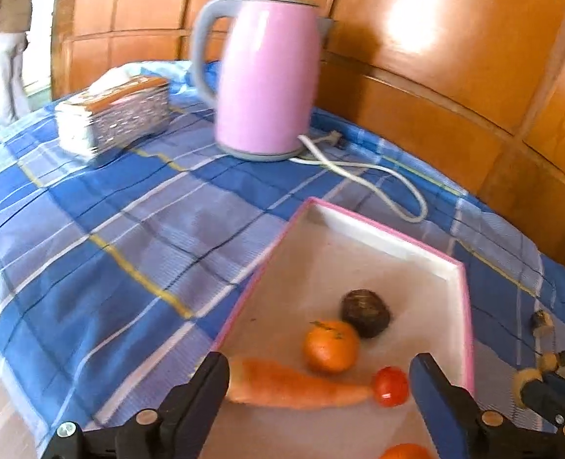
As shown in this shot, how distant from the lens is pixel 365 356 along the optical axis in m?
0.220

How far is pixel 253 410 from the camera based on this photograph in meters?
0.172

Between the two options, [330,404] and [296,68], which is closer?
[330,404]

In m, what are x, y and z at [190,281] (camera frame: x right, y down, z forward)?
(-0.080, 0.042, 0.249)

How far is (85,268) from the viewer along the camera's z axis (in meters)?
0.240

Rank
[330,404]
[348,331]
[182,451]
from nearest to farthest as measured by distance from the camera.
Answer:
[182,451]
[330,404]
[348,331]

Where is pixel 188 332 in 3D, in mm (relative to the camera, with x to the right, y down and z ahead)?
(-72, 74, 209)

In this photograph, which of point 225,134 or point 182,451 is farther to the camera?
point 225,134

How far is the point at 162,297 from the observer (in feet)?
0.759

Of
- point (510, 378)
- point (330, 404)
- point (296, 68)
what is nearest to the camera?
point (330, 404)

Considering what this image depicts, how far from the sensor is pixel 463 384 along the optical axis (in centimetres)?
18.5

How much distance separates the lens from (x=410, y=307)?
0.267 meters

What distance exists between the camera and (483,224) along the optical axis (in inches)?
16.79

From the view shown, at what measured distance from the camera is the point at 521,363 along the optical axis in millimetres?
238

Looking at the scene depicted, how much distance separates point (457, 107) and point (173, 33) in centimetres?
68.4

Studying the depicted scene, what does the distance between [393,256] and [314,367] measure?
174 mm

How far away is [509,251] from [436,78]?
312 millimetres

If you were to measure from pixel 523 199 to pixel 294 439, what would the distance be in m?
0.538

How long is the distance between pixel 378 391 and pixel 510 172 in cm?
46.3

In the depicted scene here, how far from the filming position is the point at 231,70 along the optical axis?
0.368 metres

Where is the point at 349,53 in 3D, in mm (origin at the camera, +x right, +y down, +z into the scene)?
(109, -327, 475)

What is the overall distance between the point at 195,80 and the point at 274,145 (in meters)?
0.167

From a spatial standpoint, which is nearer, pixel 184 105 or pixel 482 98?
pixel 482 98
